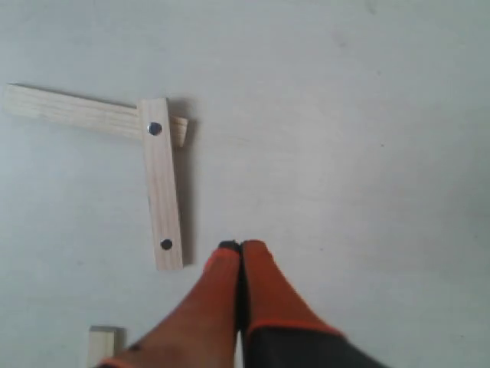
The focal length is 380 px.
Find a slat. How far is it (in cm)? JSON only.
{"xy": [151, 110], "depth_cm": 22.2}
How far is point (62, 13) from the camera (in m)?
0.227
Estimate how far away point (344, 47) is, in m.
0.233
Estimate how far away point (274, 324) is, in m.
0.073
